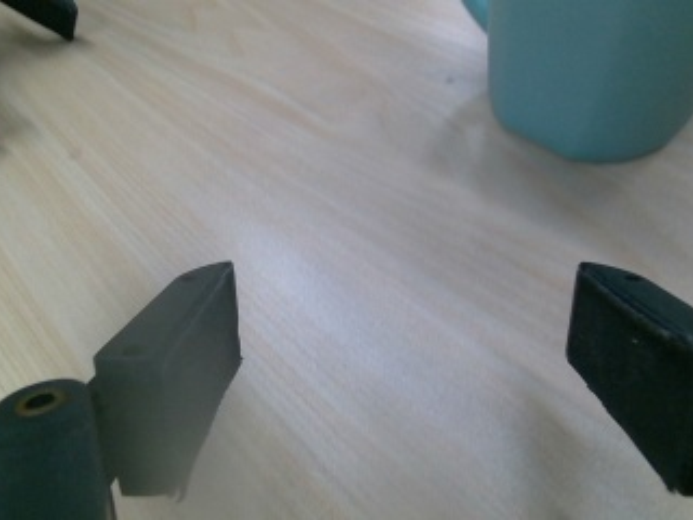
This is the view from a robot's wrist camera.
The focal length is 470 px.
what depth is the surface at (367,252) at
(Unit: millimetres)
154 mm
Point to the cup, then give the depth in millimetres.
(607,74), 130 mm
Taking the surface at (208,167) as the closer one, how much farther is the surface at (96,59)? (Unit: millimetres)
59 mm
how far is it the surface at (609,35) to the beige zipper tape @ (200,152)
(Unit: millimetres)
Not visible
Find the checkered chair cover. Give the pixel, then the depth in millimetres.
Checkered chair cover not visible
